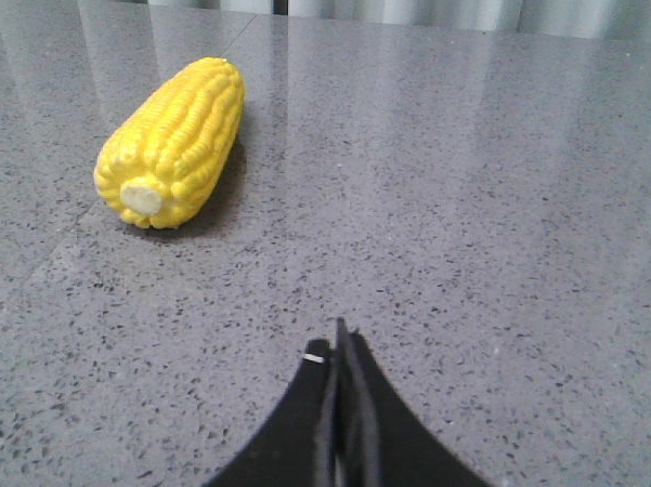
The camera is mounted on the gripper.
**Along the viewing direction, how far away is the spot at (x=77, y=338) (m)?**
0.193m.

**Quick one: depth of the spot at (x=351, y=120) (m)?**
0.381m.

**Need the closer of the spot at (x=150, y=300) and the spot at (x=383, y=486) to the camera.**
The spot at (x=383, y=486).

